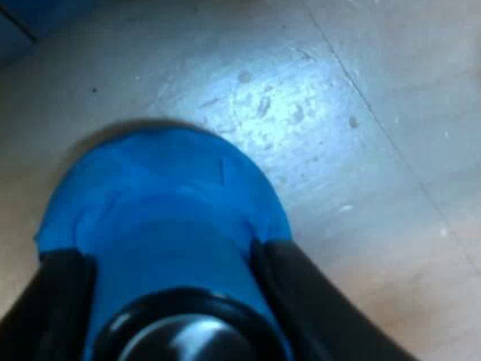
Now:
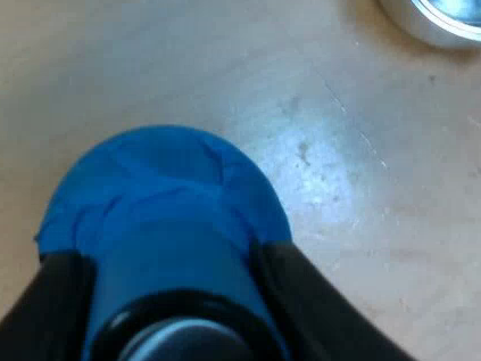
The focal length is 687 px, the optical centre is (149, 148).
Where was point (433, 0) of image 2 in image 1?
out of view
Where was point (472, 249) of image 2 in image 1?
out of view
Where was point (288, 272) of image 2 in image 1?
on the gripper
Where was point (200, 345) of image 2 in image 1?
moved
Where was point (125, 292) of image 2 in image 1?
on the gripper
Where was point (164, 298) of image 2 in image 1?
on the gripper
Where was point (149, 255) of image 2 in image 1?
on the gripper
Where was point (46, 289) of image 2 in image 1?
on the gripper
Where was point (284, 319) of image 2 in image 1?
on the gripper
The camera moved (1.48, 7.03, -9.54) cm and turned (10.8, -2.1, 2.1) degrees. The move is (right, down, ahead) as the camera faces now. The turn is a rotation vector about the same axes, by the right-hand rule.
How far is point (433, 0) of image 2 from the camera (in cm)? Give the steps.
Same point in image 1: out of view, so can't triangulate
Depth: about 22.1 cm
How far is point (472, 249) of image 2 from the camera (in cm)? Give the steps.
Same point in image 1: out of view, so can't triangulate
Depth: about 23.6 cm
